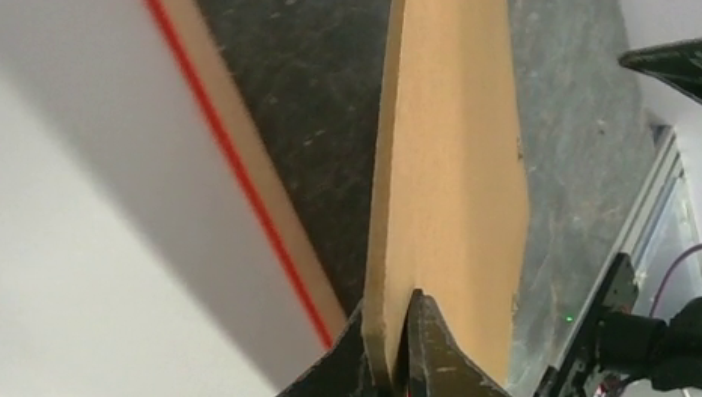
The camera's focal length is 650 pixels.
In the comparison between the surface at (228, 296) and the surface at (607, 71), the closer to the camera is the surface at (228, 296).
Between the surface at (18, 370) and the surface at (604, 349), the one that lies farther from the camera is the surface at (604, 349).
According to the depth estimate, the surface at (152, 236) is 31.3 cm from the camera.
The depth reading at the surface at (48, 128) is 27.8 cm.
